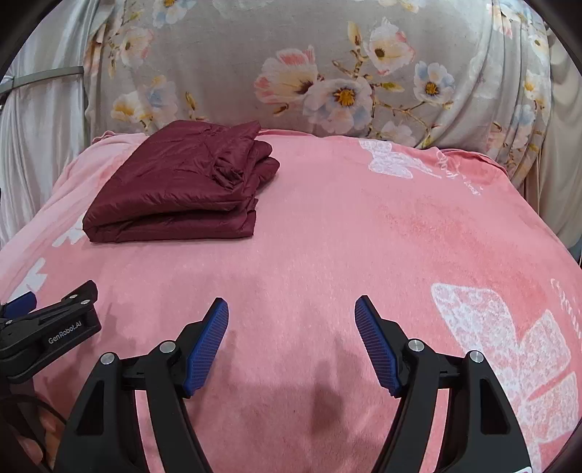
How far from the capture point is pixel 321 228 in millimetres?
269

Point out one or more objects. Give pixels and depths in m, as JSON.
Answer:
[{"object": "grey floral cloth", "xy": [327, 73], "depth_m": 0.492}]

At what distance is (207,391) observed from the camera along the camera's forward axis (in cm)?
11.7

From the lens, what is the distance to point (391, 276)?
0.204 metres

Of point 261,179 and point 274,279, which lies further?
point 261,179

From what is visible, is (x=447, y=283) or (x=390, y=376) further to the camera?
(x=447, y=283)

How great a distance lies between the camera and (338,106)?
57.8cm

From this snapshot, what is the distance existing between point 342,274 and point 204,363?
15.5cm

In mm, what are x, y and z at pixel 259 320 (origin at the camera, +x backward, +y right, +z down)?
(-167, -25, 59)

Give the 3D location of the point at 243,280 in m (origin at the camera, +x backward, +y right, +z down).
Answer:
(-0.200, -0.045, 0.033)

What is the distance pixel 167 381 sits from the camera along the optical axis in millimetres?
53

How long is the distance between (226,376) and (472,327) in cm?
21.1

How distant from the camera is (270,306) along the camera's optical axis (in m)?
0.177

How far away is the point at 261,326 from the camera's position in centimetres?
16.2

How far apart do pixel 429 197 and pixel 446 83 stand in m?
0.507

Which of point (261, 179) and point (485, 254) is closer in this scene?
point (485, 254)

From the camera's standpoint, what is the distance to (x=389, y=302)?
179 mm
